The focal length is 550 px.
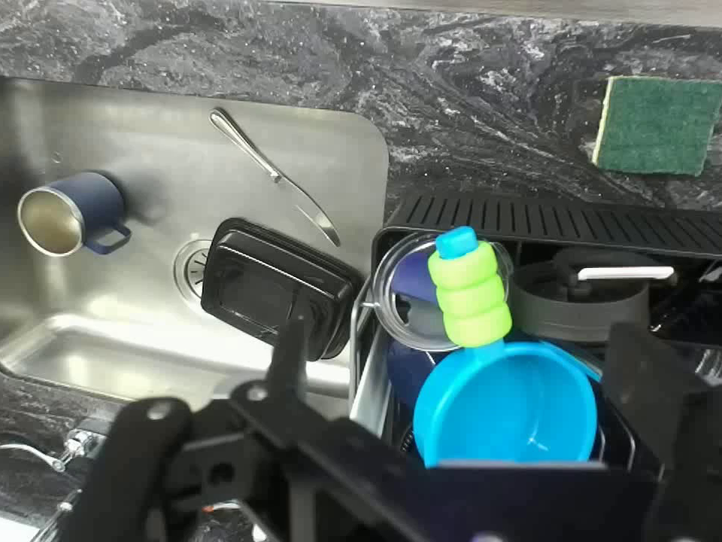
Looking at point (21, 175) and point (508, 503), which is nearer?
point (508, 503)

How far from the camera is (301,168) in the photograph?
67.5 centimetres

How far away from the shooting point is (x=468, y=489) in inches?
3.25

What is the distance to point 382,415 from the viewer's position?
0.418m

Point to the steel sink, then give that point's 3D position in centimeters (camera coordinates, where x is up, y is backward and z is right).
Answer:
(155,131), at (17.7, -70.1, -26.1)

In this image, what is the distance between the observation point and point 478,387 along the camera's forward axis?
1.195 ft

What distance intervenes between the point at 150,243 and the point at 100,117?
0.176 m

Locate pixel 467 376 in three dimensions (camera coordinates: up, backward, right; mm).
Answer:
(-62, -325, 63)

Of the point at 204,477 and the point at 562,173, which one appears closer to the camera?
the point at 204,477

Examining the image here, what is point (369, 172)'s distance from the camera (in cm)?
65.7

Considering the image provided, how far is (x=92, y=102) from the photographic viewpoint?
2.308 feet

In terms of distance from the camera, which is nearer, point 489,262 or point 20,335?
point 489,262

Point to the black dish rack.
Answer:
(599,219)

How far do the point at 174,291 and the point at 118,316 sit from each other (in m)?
0.114

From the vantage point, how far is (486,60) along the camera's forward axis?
0.463 meters

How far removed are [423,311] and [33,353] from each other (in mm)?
662

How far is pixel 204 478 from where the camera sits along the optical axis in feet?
0.367

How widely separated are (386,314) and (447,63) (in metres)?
0.235

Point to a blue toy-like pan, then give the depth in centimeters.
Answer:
(505,407), 38.5 centimeters

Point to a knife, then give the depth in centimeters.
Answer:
[268,169], 68.3 centimeters

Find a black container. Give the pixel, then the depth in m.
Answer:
(275, 281), 0.707 m

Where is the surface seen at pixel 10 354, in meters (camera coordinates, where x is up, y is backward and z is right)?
(-0.116, -0.766, -0.488)
